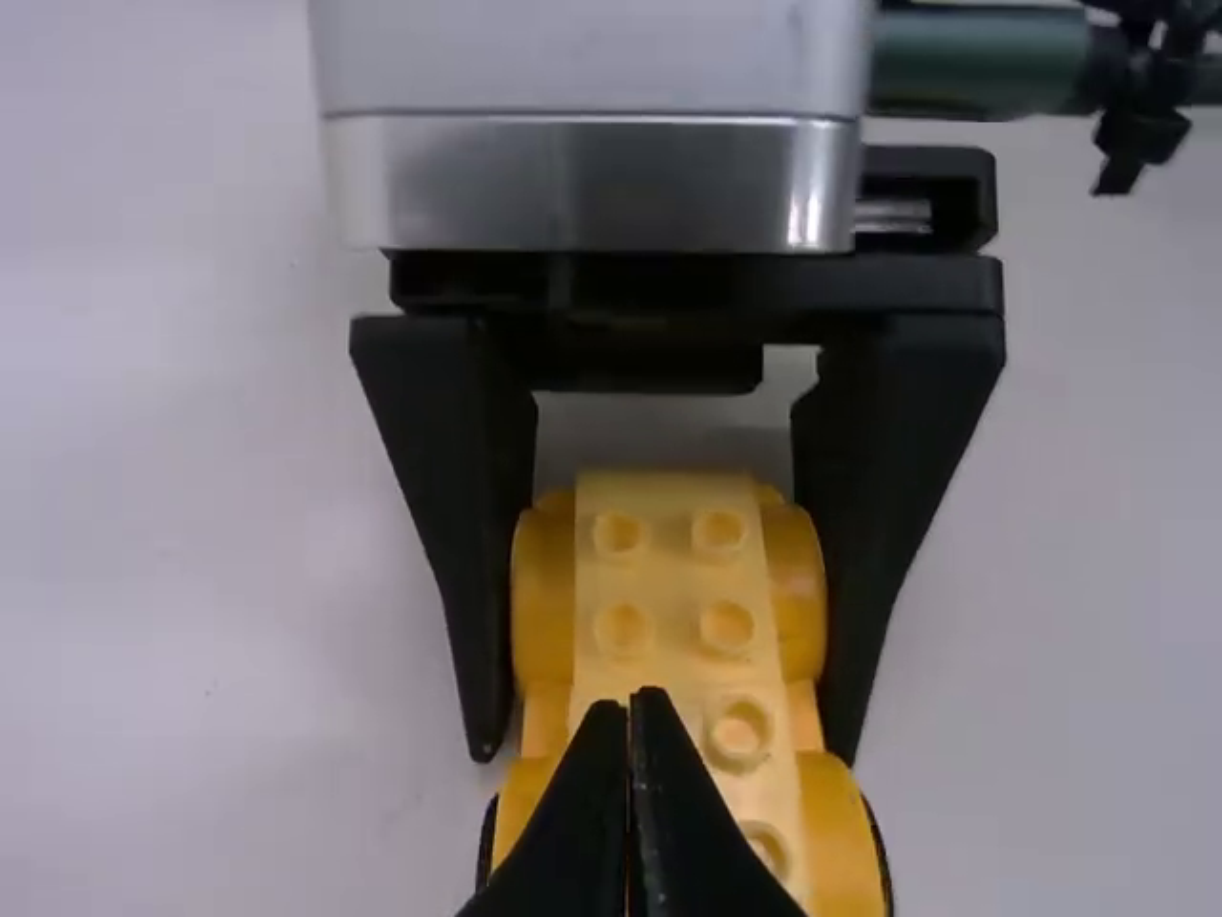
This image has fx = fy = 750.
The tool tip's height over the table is 0.05 m.
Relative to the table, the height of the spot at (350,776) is 0.00 m.
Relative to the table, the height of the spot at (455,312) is 0.07 m.
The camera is 0.15 m above the table.
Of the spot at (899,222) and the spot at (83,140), the spot at (83,140) is lower.
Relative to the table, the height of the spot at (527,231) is 0.10 m.
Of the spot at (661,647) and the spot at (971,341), the spot at (661,647) is lower.
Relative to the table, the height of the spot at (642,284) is 0.07 m.
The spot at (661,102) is 0.11 m above the table.
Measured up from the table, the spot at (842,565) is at 0.04 m.
